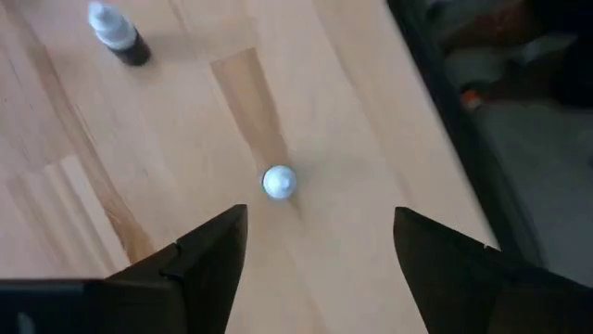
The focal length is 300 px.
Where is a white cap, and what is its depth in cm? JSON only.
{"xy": [279, 182], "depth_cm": 15.9}
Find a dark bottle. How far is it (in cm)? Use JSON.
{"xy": [119, 36], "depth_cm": 14.9}
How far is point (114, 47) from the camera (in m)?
0.15
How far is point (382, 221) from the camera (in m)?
0.21
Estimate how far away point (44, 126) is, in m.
0.17
